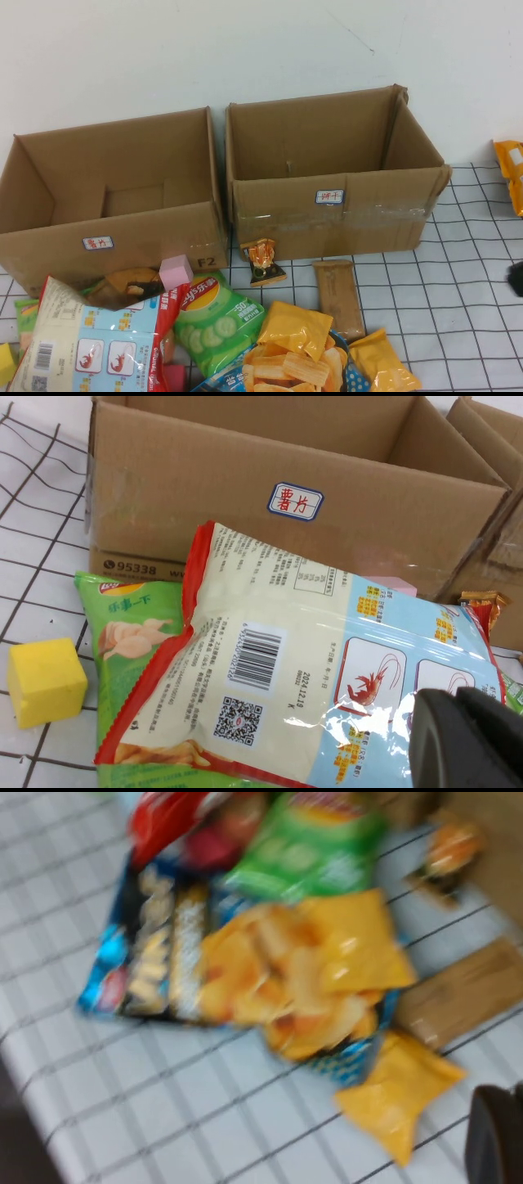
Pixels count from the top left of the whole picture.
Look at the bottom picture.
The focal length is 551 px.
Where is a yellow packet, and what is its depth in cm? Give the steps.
Position in the image: (396, 1089)
Edge pixels: (369, 1132), (425, 1047)
Span in the image = √((425 − 369)² + (1132 − 1047)²) = 102 px
Actual span ≈ 8.0 cm
Distance from the camera = focal length × actual span / span in the image = 551 × 8.0 / 102 = 43.2 cm
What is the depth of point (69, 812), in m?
0.55
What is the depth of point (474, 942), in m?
0.50
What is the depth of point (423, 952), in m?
0.49
